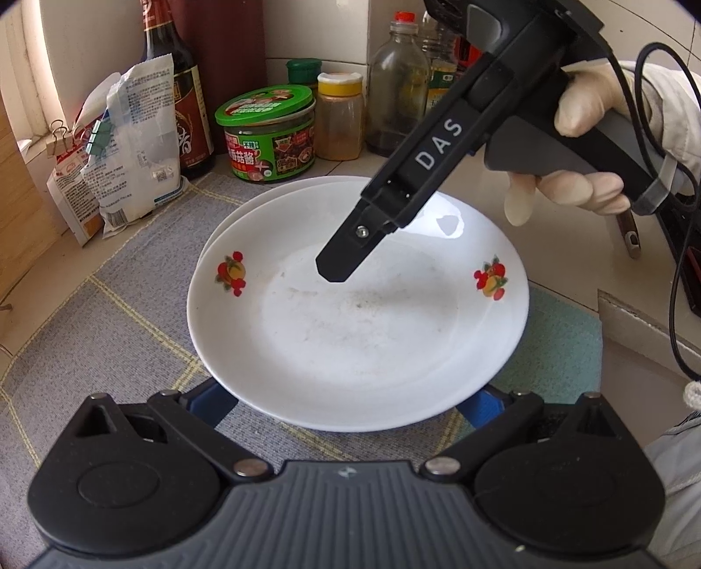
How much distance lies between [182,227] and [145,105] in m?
0.129

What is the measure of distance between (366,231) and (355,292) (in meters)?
0.059

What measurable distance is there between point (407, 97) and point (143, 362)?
13.62 inches

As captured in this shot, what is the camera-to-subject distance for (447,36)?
0.303 meters

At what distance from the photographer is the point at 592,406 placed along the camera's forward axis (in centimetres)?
7.3

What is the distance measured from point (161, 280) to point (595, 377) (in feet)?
1.129

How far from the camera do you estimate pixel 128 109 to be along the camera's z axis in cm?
21.6

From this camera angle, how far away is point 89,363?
0.601 ft

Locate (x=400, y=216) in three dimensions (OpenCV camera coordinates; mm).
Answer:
(17, -26, 108)

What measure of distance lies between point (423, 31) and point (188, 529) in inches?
18.24

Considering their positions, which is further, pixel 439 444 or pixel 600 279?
pixel 600 279

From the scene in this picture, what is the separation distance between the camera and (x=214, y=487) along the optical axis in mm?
51

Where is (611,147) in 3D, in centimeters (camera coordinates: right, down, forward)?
(13.1, -7.3, 11.2)

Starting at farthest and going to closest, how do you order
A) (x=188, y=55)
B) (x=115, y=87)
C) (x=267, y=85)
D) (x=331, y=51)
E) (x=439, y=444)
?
(x=267, y=85) > (x=331, y=51) > (x=188, y=55) > (x=115, y=87) > (x=439, y=444)

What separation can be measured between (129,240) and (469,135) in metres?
0.302

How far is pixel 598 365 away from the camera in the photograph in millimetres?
192

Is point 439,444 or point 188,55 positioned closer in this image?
point 439,444

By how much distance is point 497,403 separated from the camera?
9.4 cm

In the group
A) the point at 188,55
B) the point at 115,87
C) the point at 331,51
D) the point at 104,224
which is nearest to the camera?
the point at 115,87

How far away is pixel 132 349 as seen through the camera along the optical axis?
19.4 cm

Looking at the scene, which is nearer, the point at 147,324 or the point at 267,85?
the point at 147,324

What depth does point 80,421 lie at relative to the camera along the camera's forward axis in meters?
0.062

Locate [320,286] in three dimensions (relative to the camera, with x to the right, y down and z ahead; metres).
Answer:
(-0.016, -0.004, 0.187)
